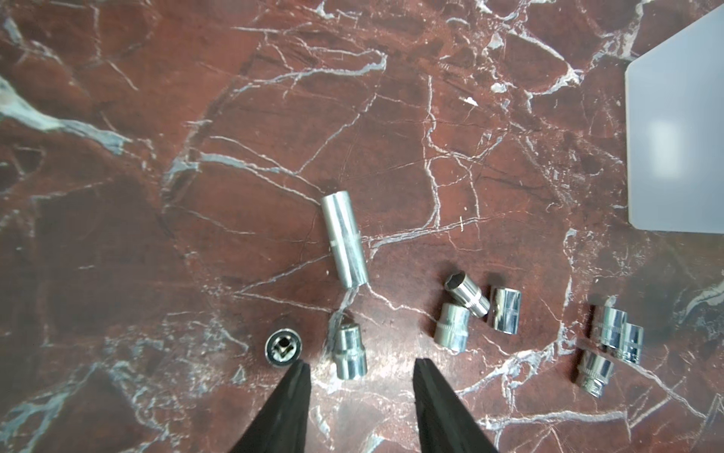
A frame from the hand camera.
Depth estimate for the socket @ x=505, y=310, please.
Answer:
15.8 cm
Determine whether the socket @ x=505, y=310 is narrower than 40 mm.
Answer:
yes
